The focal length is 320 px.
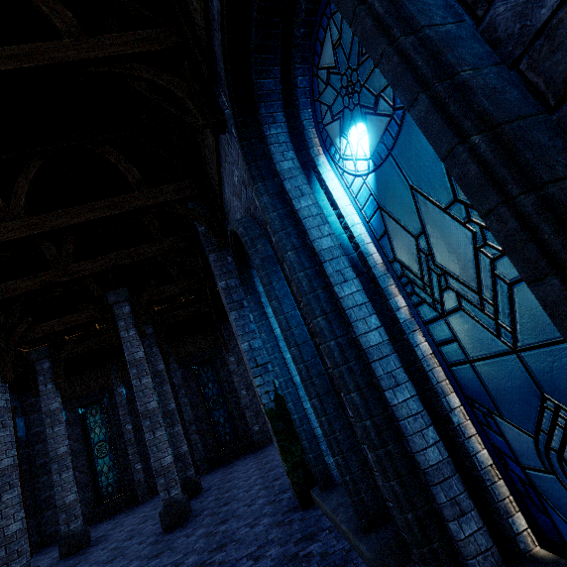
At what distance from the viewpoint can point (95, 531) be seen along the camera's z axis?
490 inches

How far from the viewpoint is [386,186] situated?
2.22m

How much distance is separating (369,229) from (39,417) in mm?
19762

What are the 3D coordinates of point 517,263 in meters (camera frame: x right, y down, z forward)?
(0.58, -0.05, 0.80)

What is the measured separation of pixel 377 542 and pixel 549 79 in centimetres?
347

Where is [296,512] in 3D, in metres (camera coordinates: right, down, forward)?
(0.25, 4.38, 5.98)

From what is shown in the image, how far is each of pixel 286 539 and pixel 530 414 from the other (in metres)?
4.98

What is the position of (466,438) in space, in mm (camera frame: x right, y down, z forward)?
(1218, 1035, 2117)

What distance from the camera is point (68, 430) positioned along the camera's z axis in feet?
51.7

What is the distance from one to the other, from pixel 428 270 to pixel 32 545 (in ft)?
65.2

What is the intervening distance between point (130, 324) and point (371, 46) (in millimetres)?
10916

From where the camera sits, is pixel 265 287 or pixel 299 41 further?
pixel 265 287

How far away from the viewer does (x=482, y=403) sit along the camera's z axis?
6.58ft

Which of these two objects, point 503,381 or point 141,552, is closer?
point 503,381

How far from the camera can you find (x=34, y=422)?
15.5m

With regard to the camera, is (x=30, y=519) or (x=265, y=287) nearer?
(x=265, y=287)

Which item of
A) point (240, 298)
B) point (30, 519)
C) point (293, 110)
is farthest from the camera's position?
point (30, 519)

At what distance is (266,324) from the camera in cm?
543

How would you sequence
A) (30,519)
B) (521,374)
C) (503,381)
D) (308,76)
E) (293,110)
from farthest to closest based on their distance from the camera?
(30,519)
(293,110)
(308,76)
(503,381)
(521,374)

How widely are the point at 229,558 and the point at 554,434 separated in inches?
227

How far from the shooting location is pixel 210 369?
18019 mm

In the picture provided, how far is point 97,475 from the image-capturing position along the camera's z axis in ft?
50.6

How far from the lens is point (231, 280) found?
24.5 feet
